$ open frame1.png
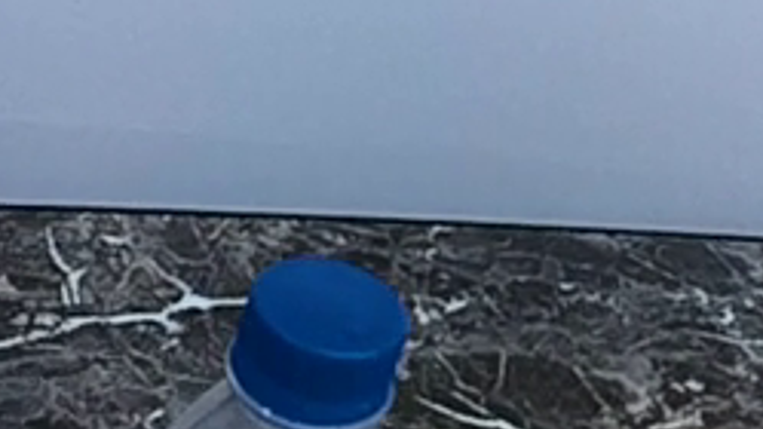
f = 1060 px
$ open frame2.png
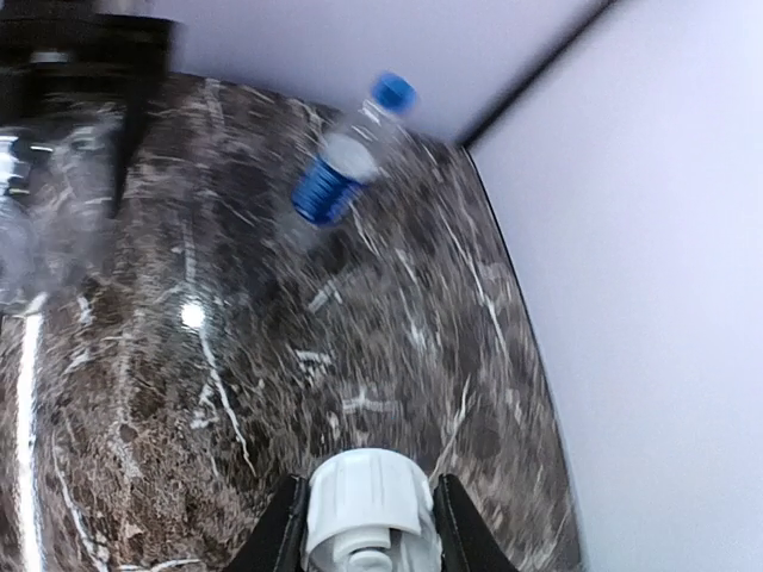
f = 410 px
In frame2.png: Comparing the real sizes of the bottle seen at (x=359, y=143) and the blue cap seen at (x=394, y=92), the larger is the bottle.
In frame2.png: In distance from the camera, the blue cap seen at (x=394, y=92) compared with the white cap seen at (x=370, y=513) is farther.
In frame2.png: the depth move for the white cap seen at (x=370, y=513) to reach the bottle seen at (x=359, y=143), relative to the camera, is farther
